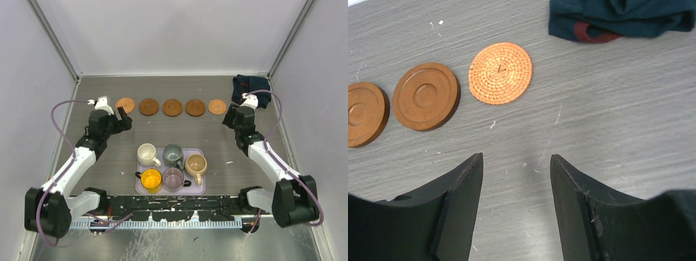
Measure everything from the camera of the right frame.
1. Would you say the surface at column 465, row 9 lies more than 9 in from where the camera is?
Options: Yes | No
Yes
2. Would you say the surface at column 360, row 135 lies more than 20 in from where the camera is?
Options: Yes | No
No
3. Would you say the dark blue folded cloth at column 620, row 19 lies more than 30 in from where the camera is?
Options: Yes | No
No
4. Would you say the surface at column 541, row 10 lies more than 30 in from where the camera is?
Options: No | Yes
No
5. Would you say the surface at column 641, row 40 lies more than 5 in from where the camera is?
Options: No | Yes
Yes
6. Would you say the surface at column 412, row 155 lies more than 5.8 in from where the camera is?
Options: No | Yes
Yes
